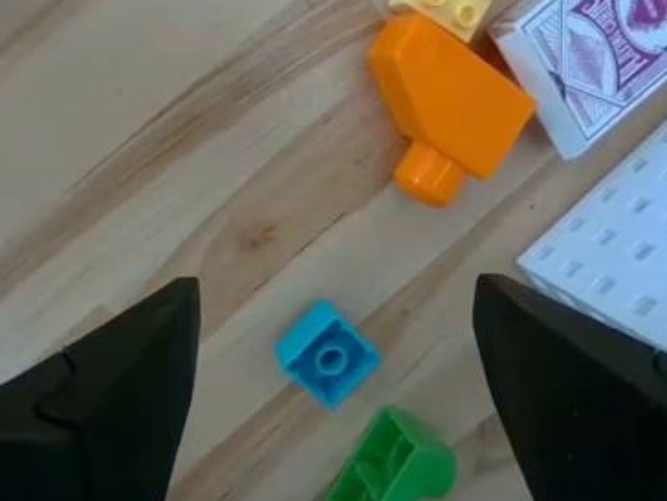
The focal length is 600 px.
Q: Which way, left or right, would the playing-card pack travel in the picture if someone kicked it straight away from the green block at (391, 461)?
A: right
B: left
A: A
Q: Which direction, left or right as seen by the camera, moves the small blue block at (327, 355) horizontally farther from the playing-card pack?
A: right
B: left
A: B
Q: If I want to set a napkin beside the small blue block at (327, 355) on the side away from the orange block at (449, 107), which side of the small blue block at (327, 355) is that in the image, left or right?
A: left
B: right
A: A
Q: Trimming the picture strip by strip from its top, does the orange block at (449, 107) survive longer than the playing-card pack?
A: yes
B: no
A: A
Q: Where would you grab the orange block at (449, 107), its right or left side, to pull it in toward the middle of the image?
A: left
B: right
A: A
